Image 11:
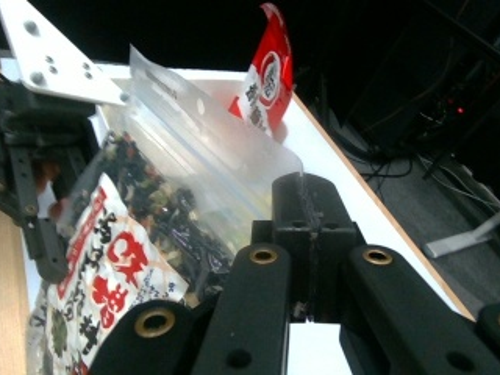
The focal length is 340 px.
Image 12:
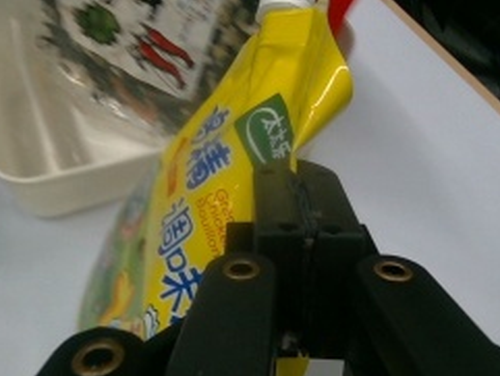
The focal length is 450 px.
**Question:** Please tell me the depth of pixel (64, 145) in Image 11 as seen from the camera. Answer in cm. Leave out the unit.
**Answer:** 25.2

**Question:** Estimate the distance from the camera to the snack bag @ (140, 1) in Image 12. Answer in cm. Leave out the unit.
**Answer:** 24.7

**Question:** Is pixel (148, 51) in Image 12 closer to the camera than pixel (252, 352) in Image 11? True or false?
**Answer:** false

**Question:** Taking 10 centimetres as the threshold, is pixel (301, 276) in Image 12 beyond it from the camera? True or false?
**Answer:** false

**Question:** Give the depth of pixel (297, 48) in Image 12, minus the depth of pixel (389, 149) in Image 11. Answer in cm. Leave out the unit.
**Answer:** -160.8

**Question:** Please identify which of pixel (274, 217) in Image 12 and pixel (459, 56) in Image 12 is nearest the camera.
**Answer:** pixel (274, 217) in Image 12

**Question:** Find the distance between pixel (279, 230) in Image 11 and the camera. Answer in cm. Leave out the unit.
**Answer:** 7.9

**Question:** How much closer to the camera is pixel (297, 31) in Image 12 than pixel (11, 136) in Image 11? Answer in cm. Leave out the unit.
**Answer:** 8.3

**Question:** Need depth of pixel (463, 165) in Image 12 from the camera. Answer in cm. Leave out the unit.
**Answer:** 36.1

